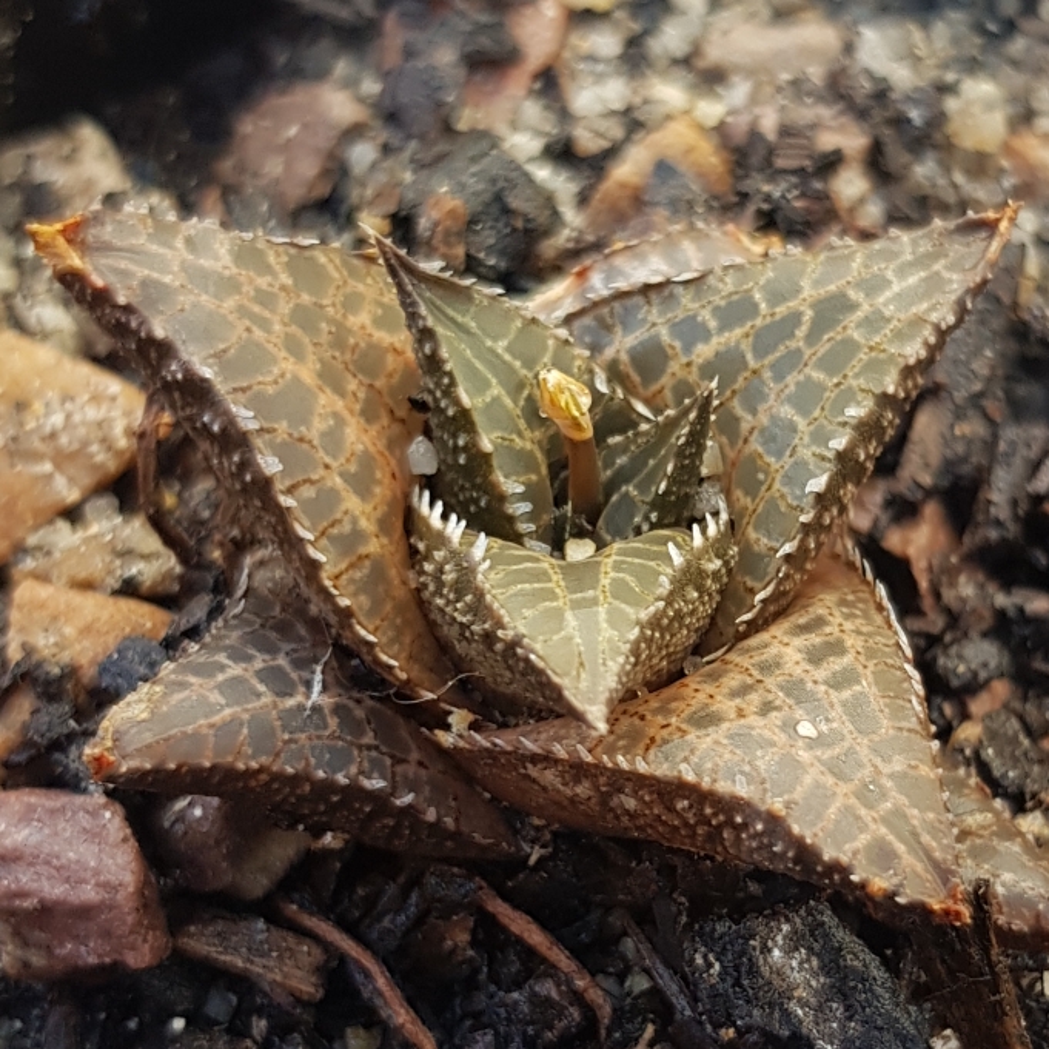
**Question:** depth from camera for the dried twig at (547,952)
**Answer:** The dried twig at (547,952) appears at a camera distance of 8.4 centimetres.

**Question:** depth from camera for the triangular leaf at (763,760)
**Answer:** The triangular leaf at (763,760) appears at a camera distance of 7.1 centimetres.

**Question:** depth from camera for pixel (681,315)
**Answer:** Pixel (681,315) appears at a camera distance of 8.5 centimetres.

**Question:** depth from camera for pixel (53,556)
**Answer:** Pixel (53,556) appears at a camera distance of 9.3 centimetres.

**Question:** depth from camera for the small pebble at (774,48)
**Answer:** The small pebble at (774,48) appears at a camera distance of 10.6 centimetres.

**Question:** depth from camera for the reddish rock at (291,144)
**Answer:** The reddish rock at (291,144) appears at a camera distance of 10.7 centimetres.

